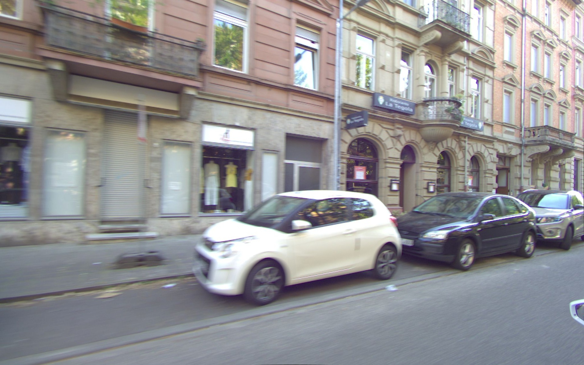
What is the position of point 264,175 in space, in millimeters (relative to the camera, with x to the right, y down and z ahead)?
(-965, -270, 9751)

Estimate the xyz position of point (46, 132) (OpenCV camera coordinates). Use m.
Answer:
(-5.77, -1.16, 6.98)

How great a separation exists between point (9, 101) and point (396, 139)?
40.7 ft

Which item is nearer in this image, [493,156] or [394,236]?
[394,236]

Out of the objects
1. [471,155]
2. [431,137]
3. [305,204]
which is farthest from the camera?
[471,155]

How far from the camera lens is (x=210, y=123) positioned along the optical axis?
870cm

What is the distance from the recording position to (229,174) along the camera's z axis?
9759mm

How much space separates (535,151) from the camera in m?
19.3

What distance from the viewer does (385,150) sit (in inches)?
496

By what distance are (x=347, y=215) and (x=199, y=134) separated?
552cm

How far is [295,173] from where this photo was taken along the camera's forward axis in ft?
34.6

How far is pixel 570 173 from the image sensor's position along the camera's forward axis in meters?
22.7

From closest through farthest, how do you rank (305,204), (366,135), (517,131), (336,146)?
1. (305,204)
2. (336,146)
3. (366,135)
4. (517,131)

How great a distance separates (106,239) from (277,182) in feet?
16.3

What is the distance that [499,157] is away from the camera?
62.0 ft

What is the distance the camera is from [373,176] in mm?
13033

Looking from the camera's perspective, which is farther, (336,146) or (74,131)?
(336,146)

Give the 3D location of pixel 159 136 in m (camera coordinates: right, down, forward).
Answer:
(-3.61, -1.24, 8.02)

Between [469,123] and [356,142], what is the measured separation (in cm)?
623

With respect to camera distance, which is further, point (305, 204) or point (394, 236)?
point (394, 236)

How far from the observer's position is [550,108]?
20557 millimetres

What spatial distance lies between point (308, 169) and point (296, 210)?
6.85 metres

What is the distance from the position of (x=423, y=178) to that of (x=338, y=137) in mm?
5295
